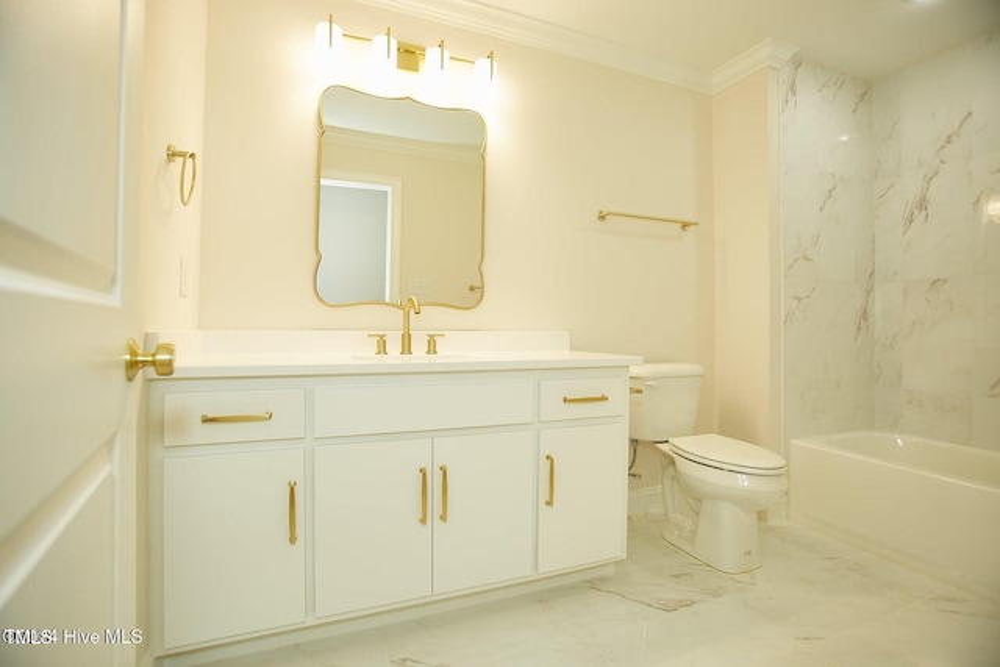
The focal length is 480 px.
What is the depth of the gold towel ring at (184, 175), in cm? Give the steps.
Opposite edges: (170, 144), (189, 204)
True span ~ 18.3 cm
Span in the image = sqrt((189 - 170)**2 + (204 - 144)**2) = 63 px
Distance from the camera = focal length * true span / span in the image = 480 * 18.3 / 63 = 139.4 cm
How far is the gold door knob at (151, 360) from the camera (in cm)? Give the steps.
Opposite edges: (125, 360), (174, 360)
True span ~ 6.4 cm
Span in the image = 174 - 125 = 49 px
Distance from the camera = focal length * true span / span in the image = 480 * 6.4 / 49 = 62.7 cm
